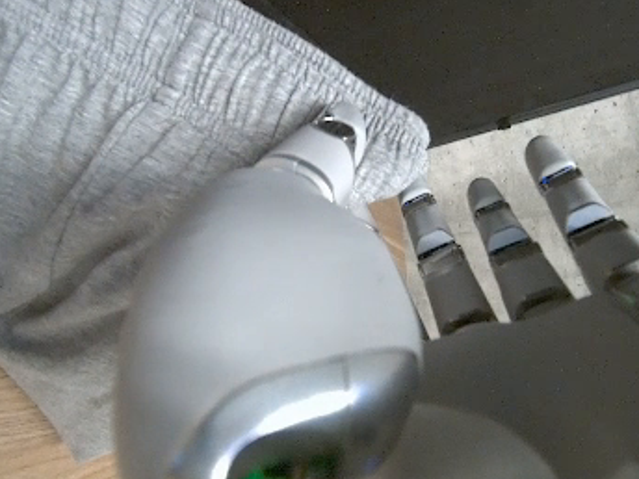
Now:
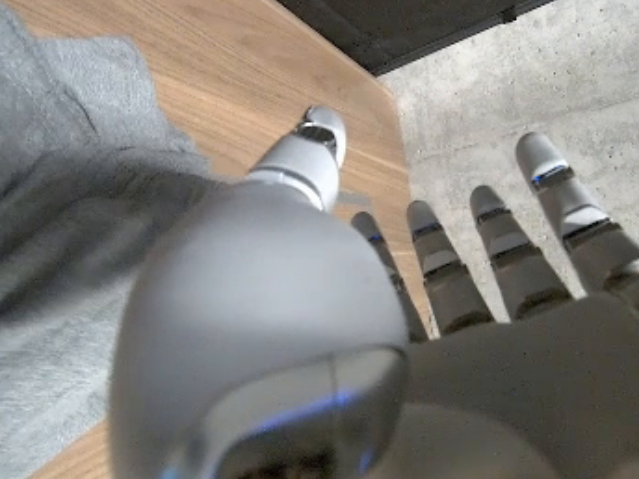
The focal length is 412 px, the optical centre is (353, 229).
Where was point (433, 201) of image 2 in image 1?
hidden
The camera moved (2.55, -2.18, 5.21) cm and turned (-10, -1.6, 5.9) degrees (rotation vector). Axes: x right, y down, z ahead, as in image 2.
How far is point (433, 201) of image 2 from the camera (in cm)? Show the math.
In image 1: hidden, so can't triangulate
Depth by eye ~ 89.0 cm
